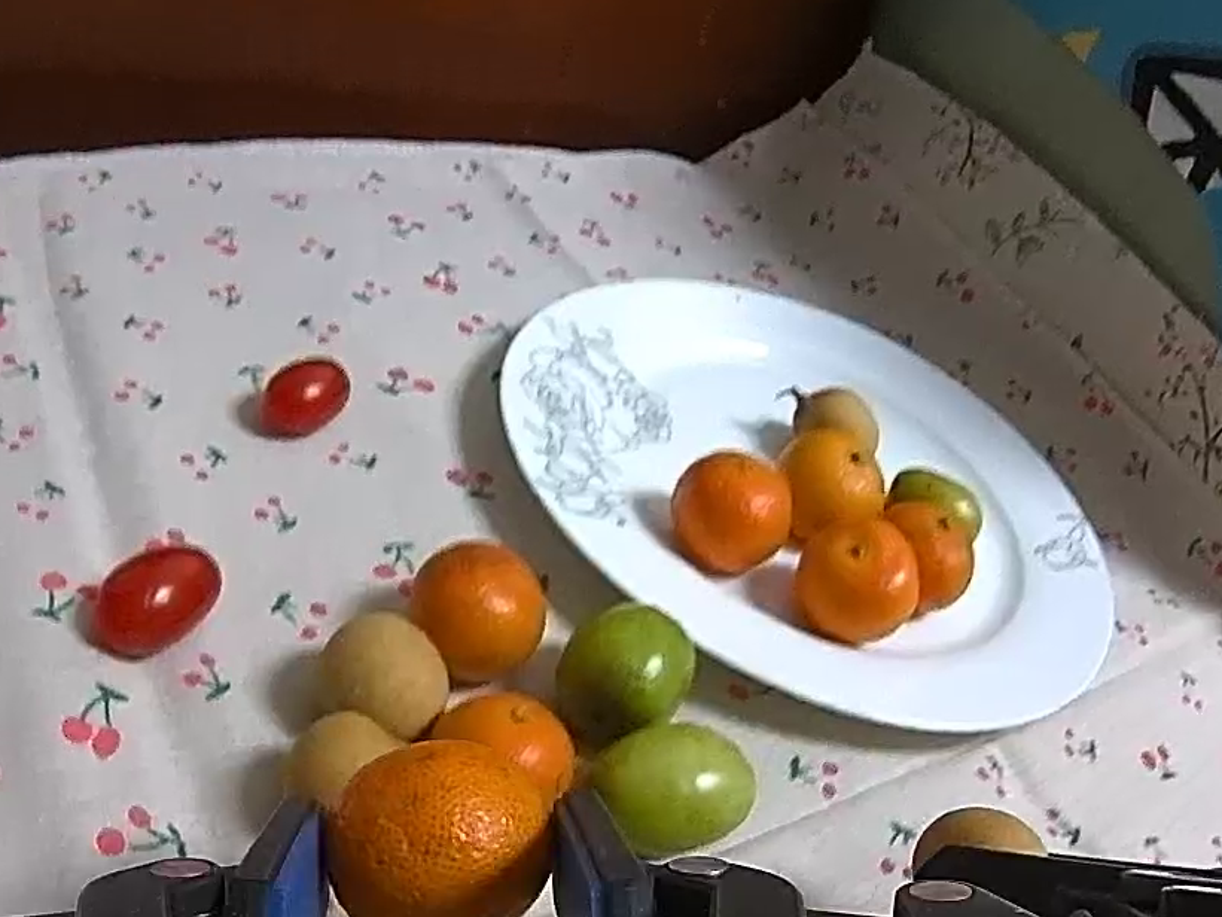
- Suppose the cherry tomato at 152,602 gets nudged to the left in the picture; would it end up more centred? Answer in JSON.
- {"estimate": "no"}
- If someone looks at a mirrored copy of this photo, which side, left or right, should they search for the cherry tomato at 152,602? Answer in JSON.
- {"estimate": "right"}
